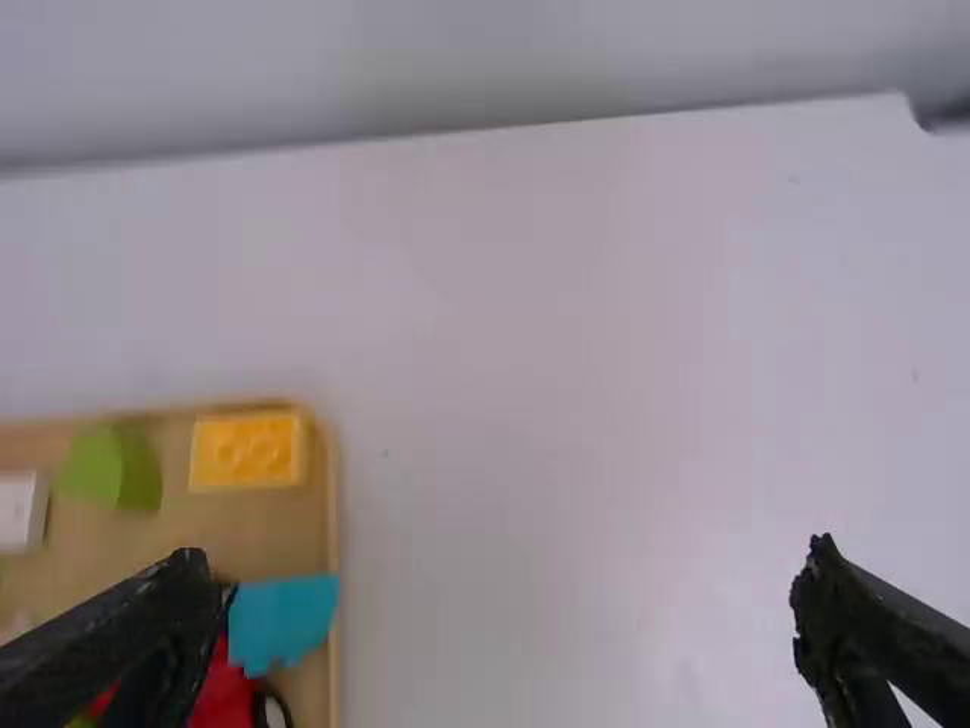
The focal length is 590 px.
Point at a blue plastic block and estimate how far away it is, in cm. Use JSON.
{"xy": [282, 619], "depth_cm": 23.4}
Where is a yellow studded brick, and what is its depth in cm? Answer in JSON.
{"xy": [247, 448], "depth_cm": 26.7}
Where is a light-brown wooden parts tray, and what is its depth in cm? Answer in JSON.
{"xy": [329, 524], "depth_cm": 27.3}
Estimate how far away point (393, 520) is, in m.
0.277
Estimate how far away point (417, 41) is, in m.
0.313
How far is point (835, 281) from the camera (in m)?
0.306
